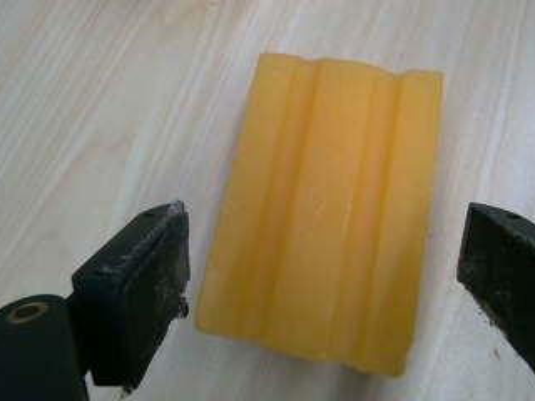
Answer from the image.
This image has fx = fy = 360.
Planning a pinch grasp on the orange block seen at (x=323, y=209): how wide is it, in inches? around 2.7 in
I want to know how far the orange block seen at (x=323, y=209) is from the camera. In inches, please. around 4.8 in
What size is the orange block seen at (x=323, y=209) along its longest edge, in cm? around 10.4 cm
